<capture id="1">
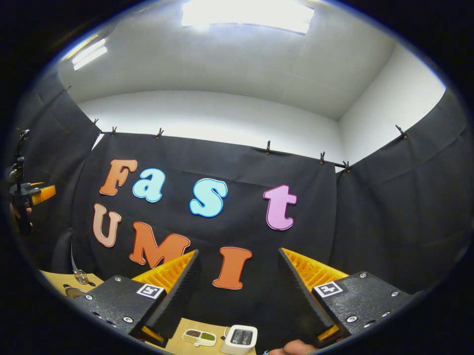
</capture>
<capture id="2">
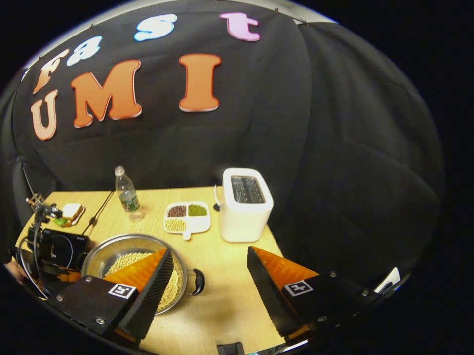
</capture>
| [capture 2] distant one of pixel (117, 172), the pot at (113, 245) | Pixel (117, 172) |
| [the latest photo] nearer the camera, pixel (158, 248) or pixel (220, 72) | Pixel (158, 248) |
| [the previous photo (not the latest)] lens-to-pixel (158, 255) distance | 58.1 cm |
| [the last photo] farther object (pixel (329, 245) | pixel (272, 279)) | Pixel (329, 245) |
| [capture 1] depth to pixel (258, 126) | 174.7 cm |
